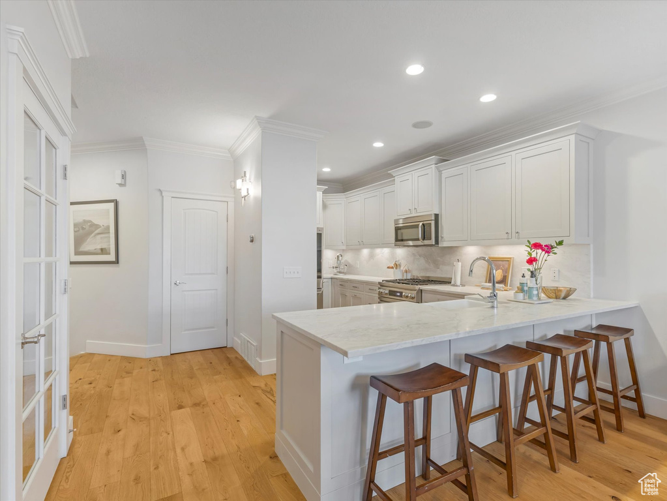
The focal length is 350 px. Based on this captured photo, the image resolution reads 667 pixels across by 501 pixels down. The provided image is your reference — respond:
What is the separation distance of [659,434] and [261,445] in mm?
2759

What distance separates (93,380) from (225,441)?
1992 millimetres

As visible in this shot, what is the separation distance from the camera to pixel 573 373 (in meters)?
2.56

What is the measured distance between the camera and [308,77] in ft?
8.75

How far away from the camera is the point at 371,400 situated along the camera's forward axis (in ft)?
6.07

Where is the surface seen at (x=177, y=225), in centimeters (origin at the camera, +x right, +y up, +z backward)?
(-196, 32, -439)

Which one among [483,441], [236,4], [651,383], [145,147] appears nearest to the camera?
[236,4]

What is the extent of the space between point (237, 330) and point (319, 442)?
3082 millimetres

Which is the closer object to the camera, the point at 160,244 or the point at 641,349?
the point at 641,349

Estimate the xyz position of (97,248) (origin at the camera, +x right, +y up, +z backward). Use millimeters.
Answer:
(-2941, 28, -4340)

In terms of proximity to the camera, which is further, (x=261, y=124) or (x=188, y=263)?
(x=188, y=263)

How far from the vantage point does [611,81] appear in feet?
8.96

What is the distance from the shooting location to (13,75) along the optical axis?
1.29 m

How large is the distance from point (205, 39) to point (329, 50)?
799mm

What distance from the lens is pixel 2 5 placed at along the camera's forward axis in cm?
125

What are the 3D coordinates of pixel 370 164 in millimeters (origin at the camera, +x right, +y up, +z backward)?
(568, 1311, -5324)

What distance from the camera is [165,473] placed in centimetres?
203

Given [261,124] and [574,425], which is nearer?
[574,425]

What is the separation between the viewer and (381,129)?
150 inches

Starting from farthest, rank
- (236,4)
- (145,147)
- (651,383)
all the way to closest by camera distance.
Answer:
1. (145,147)
2. (651,383)
3. (236,4)

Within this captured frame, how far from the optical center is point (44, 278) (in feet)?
5.90

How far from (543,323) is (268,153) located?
2893 millimetres

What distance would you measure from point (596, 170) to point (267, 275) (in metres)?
3.20
